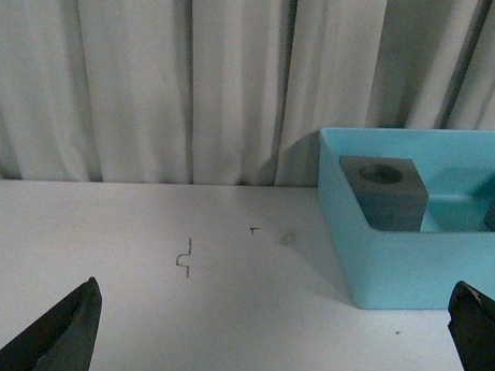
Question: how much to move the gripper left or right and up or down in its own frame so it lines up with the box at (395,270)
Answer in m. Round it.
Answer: right by 0.15 meters and down by 0.19 meters

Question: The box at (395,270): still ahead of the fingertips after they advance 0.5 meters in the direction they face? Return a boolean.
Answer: false

